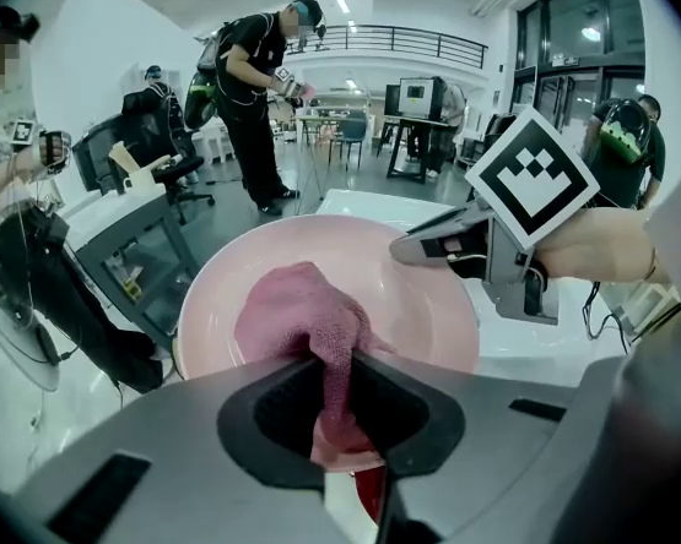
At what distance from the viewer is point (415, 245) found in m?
0.185

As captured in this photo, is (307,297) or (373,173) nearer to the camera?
(307,297)

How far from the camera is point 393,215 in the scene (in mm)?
356

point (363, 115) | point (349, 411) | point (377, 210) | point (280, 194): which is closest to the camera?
point (349, 411)

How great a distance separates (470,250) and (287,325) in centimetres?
15.8

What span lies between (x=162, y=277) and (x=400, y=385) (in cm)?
98.2

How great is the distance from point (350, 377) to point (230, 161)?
4.178 metres

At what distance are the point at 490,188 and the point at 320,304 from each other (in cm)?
12.8

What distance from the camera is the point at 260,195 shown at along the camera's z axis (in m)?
1.333

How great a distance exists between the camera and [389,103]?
6.321 feet

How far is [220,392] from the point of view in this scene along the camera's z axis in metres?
0.055

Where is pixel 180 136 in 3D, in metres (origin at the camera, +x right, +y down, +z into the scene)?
(-1.494, -1.253, 1.145)

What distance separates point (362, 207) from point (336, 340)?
0.326 meters

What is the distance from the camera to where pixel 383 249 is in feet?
0.786

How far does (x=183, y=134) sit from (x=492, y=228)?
223.8cm

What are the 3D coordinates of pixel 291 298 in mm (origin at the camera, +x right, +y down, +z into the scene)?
(-29, 16, 107)

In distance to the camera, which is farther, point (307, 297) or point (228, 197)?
point (228, 197)

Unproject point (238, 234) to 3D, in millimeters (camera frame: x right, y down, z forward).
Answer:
(-709, -256, 1180)

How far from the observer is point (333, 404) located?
0.095 meters

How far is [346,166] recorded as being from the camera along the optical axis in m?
2.514

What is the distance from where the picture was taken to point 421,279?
208 mm

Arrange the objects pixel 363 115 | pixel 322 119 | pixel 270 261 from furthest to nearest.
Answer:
pixel 363 115 > pixel 322 119 > pixel 270 261

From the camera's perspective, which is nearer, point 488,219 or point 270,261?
point 488,219
